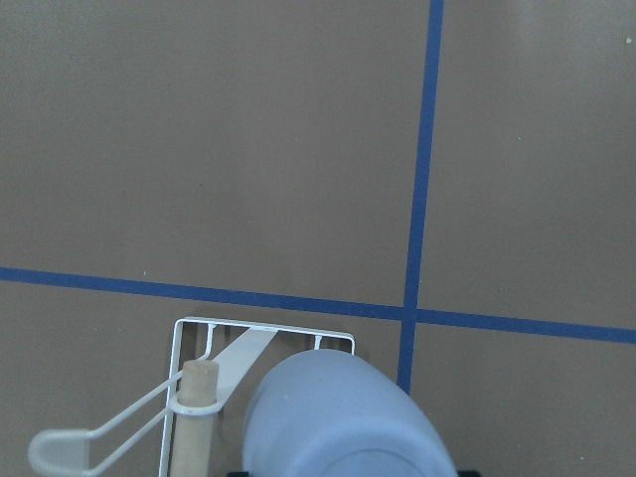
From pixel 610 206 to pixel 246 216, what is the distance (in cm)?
26.5

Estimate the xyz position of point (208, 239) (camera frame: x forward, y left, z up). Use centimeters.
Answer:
(35.0, 8.3, 0.0)

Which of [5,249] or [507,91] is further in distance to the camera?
[5,249]

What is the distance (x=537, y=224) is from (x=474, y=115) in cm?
9.1

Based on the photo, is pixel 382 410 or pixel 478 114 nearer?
pixel 382 410

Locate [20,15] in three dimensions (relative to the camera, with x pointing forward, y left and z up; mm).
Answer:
(364, 237, 179)

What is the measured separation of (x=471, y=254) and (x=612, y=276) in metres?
0.101

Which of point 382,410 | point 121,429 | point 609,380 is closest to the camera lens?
point 382,410

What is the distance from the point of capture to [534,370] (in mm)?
333

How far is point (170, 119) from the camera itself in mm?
354

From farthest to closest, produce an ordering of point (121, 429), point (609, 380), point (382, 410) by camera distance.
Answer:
point (121, 429) → point (609, 380) → point (382, 410)

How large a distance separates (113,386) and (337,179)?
0.232m

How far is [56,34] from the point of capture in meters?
0.361

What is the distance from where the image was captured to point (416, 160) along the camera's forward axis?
34.1cm

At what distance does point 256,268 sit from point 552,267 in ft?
0.707

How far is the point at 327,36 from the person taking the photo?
0.346 meters

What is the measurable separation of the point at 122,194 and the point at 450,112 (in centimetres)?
25.5

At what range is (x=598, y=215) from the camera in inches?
13.06

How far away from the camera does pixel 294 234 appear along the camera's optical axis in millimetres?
346

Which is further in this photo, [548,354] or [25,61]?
[25,61]

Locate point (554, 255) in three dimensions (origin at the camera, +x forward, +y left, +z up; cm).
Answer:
(33.3, -17.1, -1.1)

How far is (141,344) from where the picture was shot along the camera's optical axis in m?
0.352

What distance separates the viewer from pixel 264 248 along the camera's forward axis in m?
0.347
